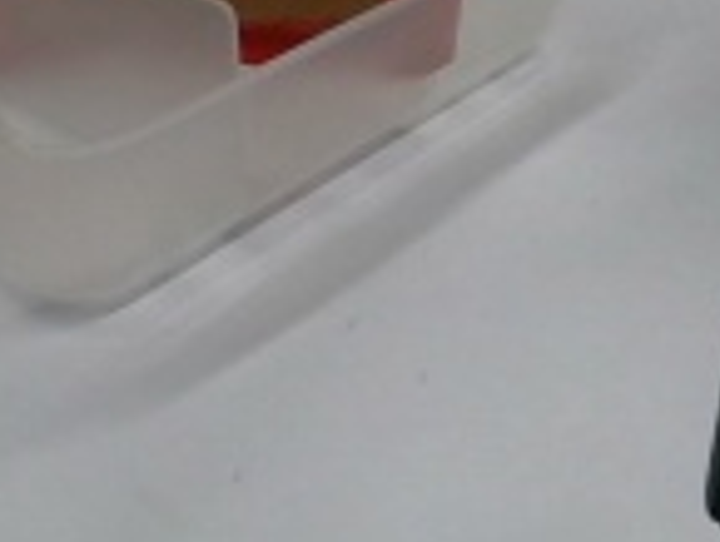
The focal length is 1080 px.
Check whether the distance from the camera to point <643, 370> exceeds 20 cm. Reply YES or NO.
YES

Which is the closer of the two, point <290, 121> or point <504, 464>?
point <504, 464>

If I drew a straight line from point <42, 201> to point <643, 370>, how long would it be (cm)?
roughly 14.1 cm

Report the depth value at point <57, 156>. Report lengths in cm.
roughly 21.3 cm

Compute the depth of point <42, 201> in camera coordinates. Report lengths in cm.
roughly 22.1 cm

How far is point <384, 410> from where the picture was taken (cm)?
roughly 23.9 cm

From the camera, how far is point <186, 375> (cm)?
roughly 24.1 cm

